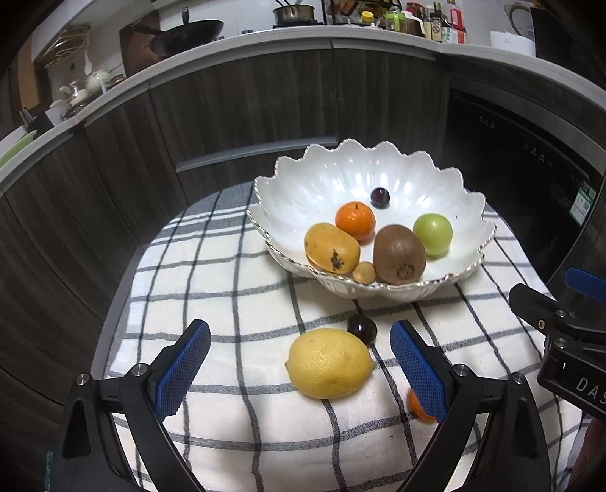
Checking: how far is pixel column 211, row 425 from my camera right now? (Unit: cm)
14.8 centimeters

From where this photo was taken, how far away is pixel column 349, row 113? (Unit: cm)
64.0 centimeters

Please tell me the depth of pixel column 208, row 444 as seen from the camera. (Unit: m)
0.135 meters

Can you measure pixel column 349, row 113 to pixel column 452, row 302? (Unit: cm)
67.2 centimeters

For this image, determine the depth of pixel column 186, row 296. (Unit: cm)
24.7 centimeters

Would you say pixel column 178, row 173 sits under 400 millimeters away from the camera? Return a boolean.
false

